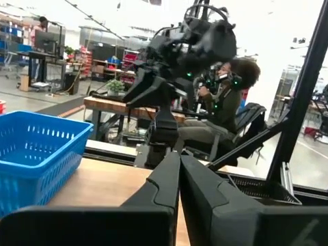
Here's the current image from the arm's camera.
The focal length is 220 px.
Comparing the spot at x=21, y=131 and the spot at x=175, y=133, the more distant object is the spot at x=175, y=133.
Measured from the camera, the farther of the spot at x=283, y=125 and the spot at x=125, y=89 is the spot at x=125, y=89.
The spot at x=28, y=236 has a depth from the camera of 34 mm.
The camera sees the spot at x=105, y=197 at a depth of 259 mm.
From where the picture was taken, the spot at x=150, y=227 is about 34 mm away.
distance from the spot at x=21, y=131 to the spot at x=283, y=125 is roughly 621 mm
